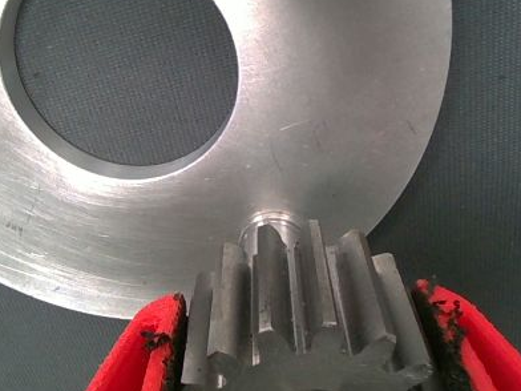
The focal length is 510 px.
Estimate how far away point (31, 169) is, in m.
0.118
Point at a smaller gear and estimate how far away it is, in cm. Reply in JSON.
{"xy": [307, 379], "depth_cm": 7.6}
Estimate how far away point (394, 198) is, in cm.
12.0
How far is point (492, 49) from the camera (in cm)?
11.0
